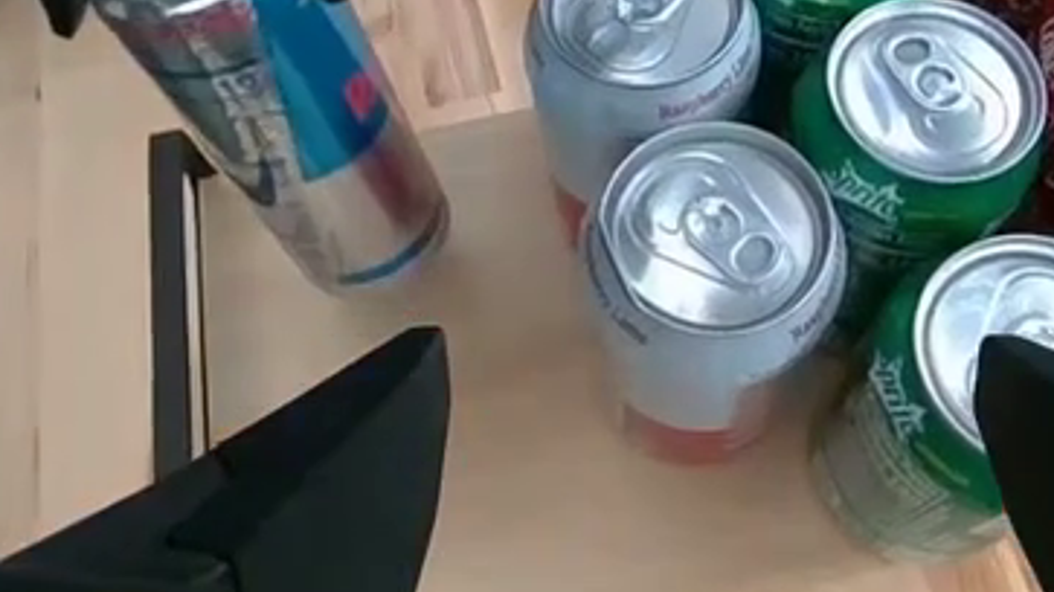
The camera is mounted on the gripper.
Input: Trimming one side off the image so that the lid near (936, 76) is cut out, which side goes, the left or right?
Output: right
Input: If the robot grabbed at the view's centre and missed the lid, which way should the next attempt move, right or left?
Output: right
